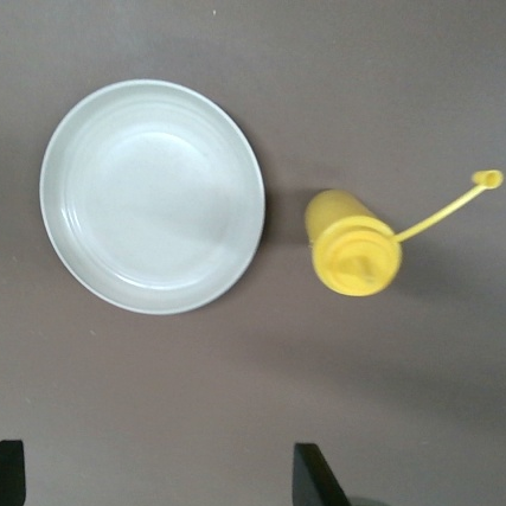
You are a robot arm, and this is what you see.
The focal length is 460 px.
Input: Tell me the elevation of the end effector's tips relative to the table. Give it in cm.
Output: The tips are 27.2 cm up.
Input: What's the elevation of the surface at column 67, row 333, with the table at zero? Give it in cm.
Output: It's 0.0 cm up.
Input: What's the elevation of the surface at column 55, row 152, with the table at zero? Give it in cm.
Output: It's 1.9 cm up.
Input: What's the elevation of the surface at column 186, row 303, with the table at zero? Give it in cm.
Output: Its height is 1.6 cm.
